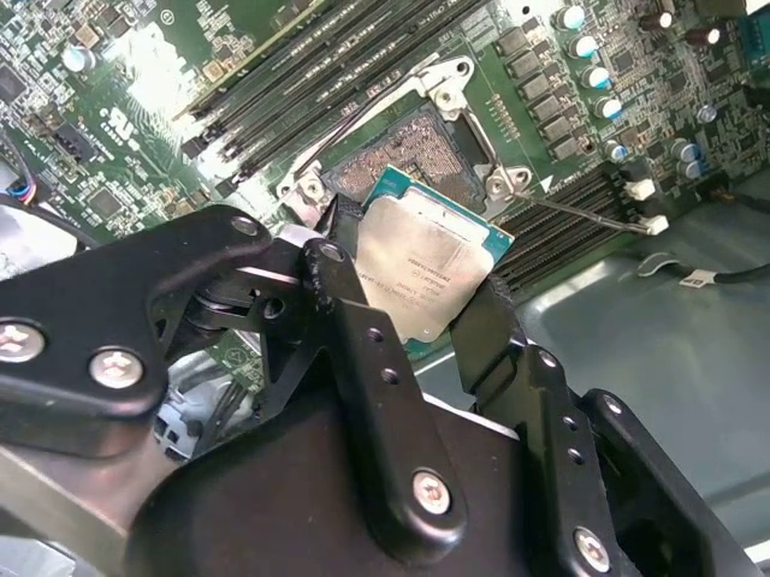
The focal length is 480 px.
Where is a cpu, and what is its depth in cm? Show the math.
Position in the image: (426, 259)
Endpoints: (361, 215), (469, 299)
Span in pixels = √((469 − 361)² + (299 − 215)²) = 137 px
Real span ≈ 4.3 cm
Depth = focal length × real span ÷ span in pixels = 480 × 4.3 ÷ 137 = 15.1 cm
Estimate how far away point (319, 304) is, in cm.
9.8
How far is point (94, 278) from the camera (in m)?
0.07
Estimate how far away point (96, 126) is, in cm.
20.7
